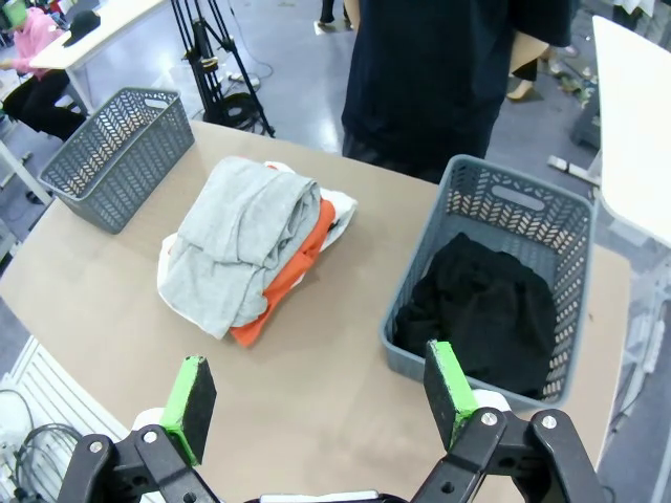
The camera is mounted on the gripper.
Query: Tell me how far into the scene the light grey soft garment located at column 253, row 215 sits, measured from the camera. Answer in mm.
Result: around 491 mm
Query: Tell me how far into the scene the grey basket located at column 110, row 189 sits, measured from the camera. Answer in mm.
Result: around 601 mm
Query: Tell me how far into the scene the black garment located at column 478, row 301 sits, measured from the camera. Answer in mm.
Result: around 463 mm
